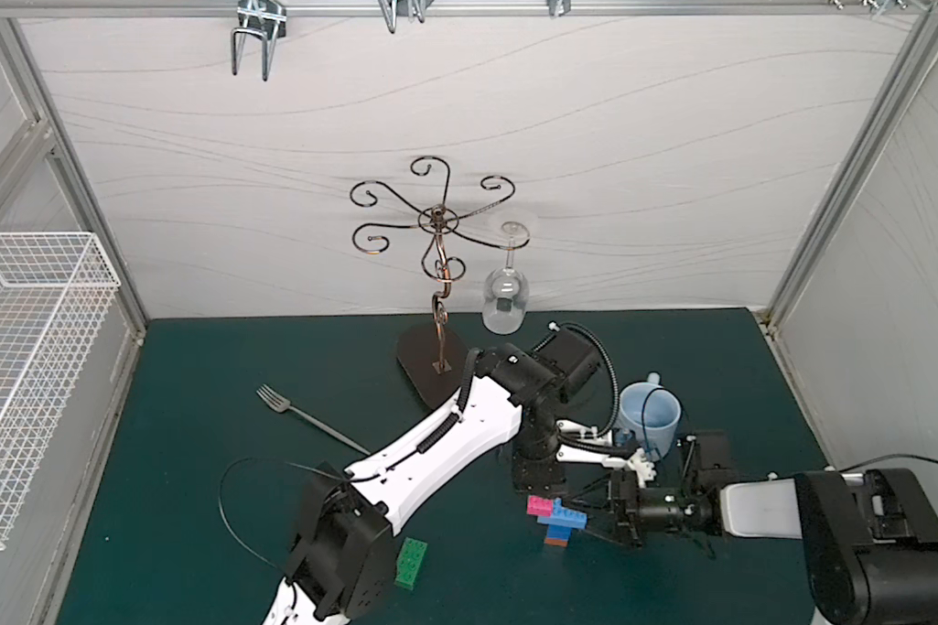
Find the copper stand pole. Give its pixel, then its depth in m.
(438, 224), 0.916 m
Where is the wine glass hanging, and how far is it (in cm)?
(506, 297), 100.1 cm
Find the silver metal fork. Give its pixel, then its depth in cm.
(274, 399), 113.3 cm
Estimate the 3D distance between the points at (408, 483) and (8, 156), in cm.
71.4
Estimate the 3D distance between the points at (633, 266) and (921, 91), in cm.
45.3
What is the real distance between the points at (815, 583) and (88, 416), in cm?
108.5
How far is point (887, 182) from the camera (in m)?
0.988
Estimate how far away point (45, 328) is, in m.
0.674
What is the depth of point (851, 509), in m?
0.543
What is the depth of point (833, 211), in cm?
107.4
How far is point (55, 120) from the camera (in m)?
0.951
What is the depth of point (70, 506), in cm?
103.7
